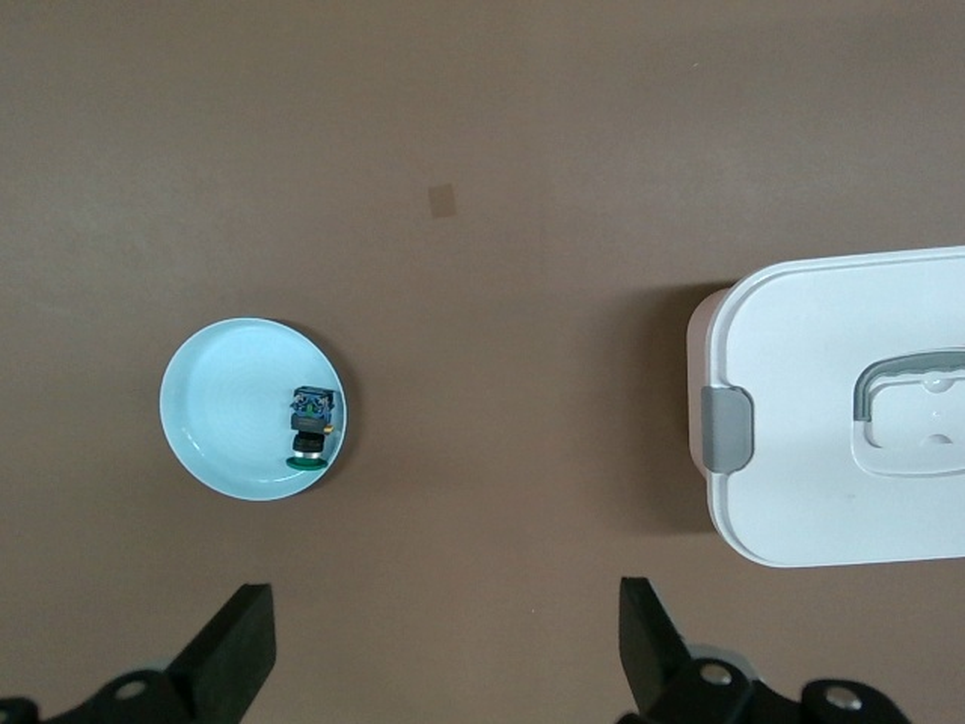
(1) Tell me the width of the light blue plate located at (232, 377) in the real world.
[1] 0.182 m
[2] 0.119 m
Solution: 1
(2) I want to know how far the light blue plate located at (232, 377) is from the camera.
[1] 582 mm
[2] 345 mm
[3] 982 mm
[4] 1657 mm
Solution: 1
